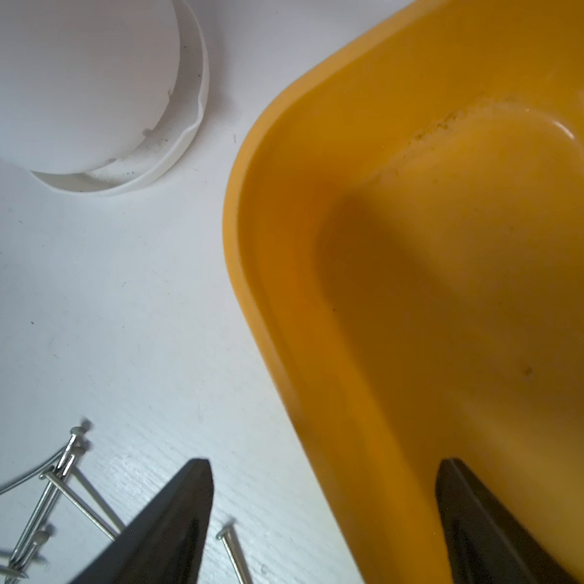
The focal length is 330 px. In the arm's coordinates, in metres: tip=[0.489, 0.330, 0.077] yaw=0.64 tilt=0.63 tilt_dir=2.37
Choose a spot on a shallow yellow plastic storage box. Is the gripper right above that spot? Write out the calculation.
Shallow yellow plastic storage box: at (508, 203)
Spot straight below the gripper: (324, 475)
Error right in the picture ≈ 0.079 m
Error up in the picture ≈ 0.094 m
Picture right, in the arm's axes = (cos(yaw), sin(yaw)) = (cos(0.64), sin(0.64)) = (0.802, 0.597)
Picture up, in the arm's axes = (-sin(yaw), cos(yaw)) = (-0.597, 0.802)
Move = error right × picture right + error up × picture up = 0.079 × (0.802, 0.597) + 0.094 × (-0.597, 0.802) = (0.007, 0.123) m
Goal = tip + move = (0.489, 0.330) + (0.007, 0.123) = (0.496, 0.453) m
Distance to move = √(0.007² + 0.123²) = 0.123 m
Lined up (within 0.02 m)? 0.123 ≥ 0.02, so no
